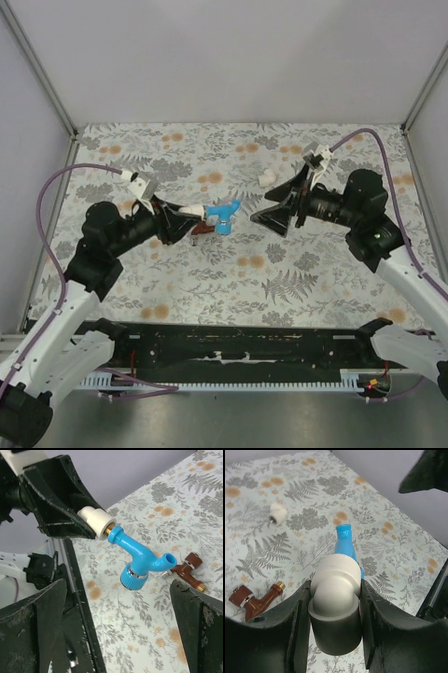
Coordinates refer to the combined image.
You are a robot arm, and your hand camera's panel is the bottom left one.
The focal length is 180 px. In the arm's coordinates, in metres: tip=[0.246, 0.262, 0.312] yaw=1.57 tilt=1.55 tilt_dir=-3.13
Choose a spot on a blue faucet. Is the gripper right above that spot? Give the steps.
Blue faucet: pixel (137, 561)
Where the gripper would land: (173, 653)
Offset right in the image ≈ 0.000 m
Offset up in the image ≈ 0.073 m
Image right, in the arm's axes = (cos(yaw), sin(yaw)) = (cos(1.57), sin(1.57)) = (0.001, 1.000)
Image up, in the arm's axes = (-sin(yaw), cos(yaw)) = (-1.000, 0.001)
Move = offset right * image right + offset up * image up = 0.000 * (0.001, 1.000) + 0.073 * (-1.000, 0.001) = (-0.073, 0.000) m
Goal = tip + move = (0.246, 0.262) + (-0.073, 0.000) = (0.173, 0.262) m
Distance to move = sqrt((-0.073)^2 + 0.000^2) = 0.073 m
Lined up (within 0.02 m)? 0.073 >= 0.02, so no
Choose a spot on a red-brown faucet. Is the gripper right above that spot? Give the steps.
Red-brown faucet: pixel (188, 572)
Where the gripper would land: (173, 653)
Offset right in the image ≈ 0.072 m
Offset up in the image ≈ 0.171 m
Image right, in the arm's axes = (cos(yaw), sin(yaw)) = (cos(1.57), sin(1.57)) = (0.001, 1.000)
Image up, in the arm's axes = (-sin(yaw), cos(yaw)) = (-1.000, 0.001)
Move = offset right * image right + offset up * image up = 0.072 * (0.001, 1.000) + 0.171 * (-1.000, 0.001) = (-0.171, 0.072) m
Goal = tip + move = (0.246, 0.262) + (-0.171, 0.072) = (0.075, 0.334) m
Distance to move = sqrt((-0.171)^2 + 0.072^2) = 0.186 m
Lined up (within 0.02 m)? 0.186 >= 0.02, so no
